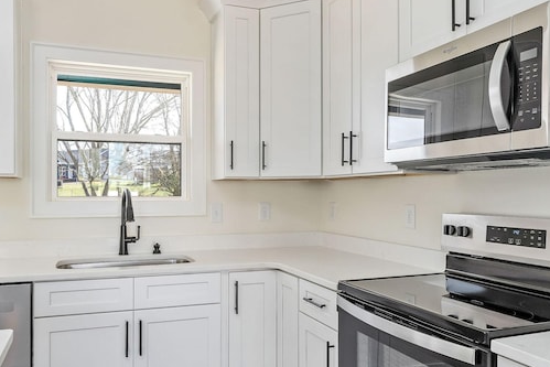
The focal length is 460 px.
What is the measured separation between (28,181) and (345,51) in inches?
76.0

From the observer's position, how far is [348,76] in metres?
2.42

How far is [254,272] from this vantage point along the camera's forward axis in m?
2.44

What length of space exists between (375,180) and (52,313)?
1.85m

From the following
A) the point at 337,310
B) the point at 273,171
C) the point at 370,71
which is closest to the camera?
the point at 337,310

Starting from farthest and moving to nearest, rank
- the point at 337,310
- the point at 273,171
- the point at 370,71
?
the point at 273,171 → the point at 370,71 → the point at 337,310

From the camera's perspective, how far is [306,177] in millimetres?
2738

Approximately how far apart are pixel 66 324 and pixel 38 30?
1.69 metres

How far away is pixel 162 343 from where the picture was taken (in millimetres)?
2264

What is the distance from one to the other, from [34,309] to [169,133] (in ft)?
4.52

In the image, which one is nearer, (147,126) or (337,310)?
(337,310)

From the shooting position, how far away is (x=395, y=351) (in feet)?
5.05

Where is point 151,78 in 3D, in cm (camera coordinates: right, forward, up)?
(-81, 295, 68)

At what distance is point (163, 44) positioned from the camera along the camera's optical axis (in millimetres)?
2891

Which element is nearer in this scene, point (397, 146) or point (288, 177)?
point (397, 146)

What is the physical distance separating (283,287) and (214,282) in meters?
0.37

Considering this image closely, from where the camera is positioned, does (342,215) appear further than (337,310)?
Yes

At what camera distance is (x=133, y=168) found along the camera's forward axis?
290 cm

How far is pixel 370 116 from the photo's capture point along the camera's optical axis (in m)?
2.24

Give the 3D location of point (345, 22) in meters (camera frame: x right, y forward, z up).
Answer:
(0.37, 2.45, 0.85)

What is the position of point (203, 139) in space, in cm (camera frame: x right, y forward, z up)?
(-47, 298, 29)

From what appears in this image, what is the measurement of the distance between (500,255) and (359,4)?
136 centimetres

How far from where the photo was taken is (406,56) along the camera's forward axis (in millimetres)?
1989
